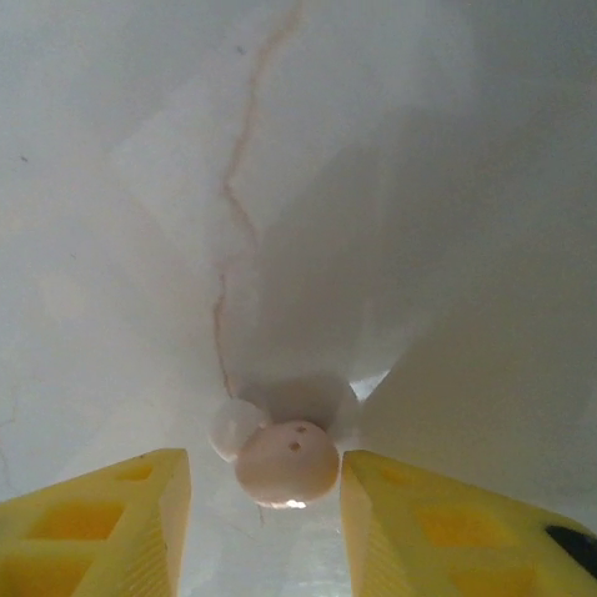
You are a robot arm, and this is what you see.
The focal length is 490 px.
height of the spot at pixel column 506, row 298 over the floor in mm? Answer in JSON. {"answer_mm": 0}
